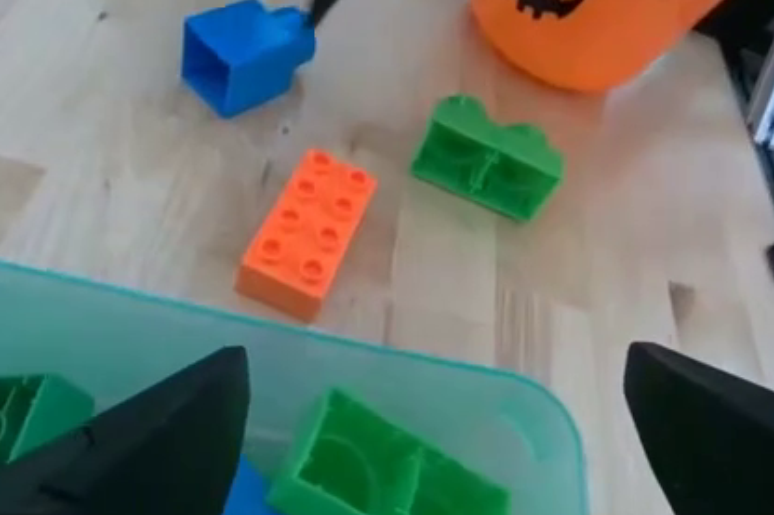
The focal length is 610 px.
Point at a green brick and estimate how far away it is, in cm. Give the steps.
Location: (488, 160)
Opposite edges: (428, 130), (556, 184)
Size in the image = √((556 − 428)² + (184 − 130)²) = 139 px
Real size ≈ 6.2 cm
Depth = focal length × real size ÷ size in the image = 610 × 6.2 ÷ 139 = 27.2 cm
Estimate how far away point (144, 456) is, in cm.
7.0
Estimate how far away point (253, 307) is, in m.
0.223
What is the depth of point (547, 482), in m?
0.161
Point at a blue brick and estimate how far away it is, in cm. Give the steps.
Location: (248, 41)
Opposite edges: (182, 77), (311, 29)
Size in the image = √((311 − 182)² + (77 − 29)²) = 138 px
Real size ≈ 6.1 cm
Depth = focal length × real size ÷ size in the image = 610 × 6.1 ÷ 138 = 27.0 cm
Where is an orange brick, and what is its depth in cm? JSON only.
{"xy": [293, 255], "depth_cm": 21.7}
